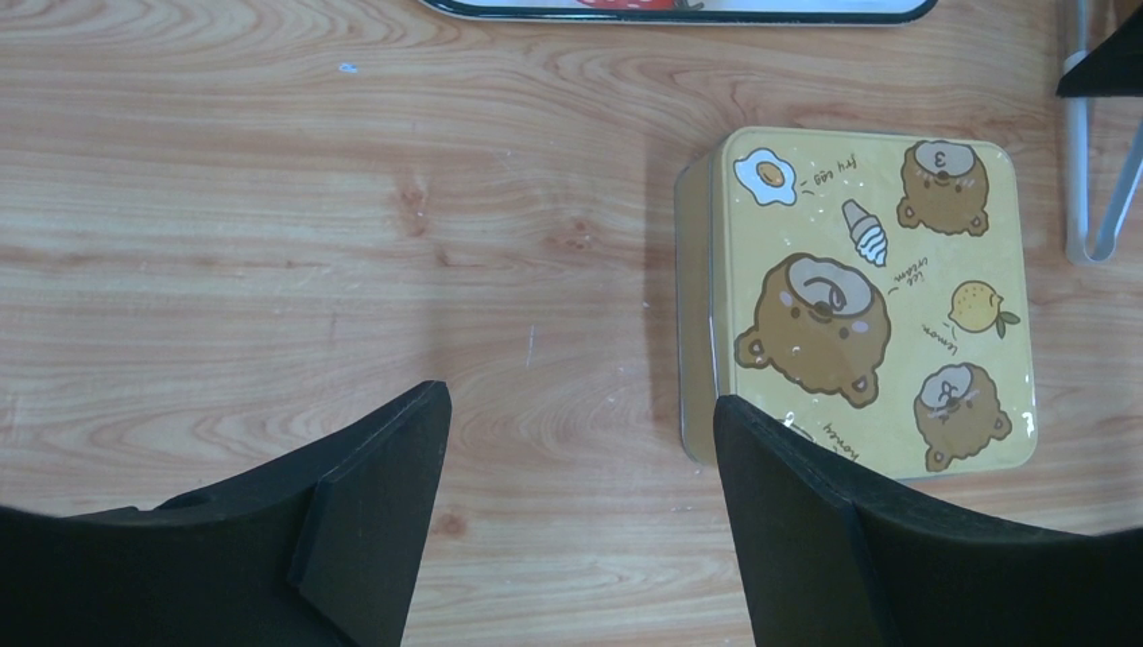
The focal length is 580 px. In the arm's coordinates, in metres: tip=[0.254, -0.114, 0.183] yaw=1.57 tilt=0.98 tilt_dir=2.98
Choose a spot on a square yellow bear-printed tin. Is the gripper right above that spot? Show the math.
Square yellow bear-printed tin: pixel (863, 297)
Going straight down, the gripper lands at: (506, 390)
Error right in the image: about 0.176 m
Error up in the image: about 0.052 m
Image right, in the arm's axes = (cos(yaw), sin(yaw)) = (cos(1.57), sin(1.57)) = (0.001, 1.000)
Image up, in the arm's axes = (-sin(yaw), cos(yaw)) = (-1.000, 0.001)
Move = error right * image right + error up * image up = 0.176 * (0.001, 1.000) + 0.052 * (-1.000, 0.001) = (-0.052, 0.176) m
Target = tip + move = (0.254, -0.114) + (-0.052, 0.176) = (0.202, 0.062) m
Distance to move = sqrt((-0.052)^2 + 0.176^2) = 0.184 m
Lined up (within 0.02 m)? 0.184 >= 0.02, so no
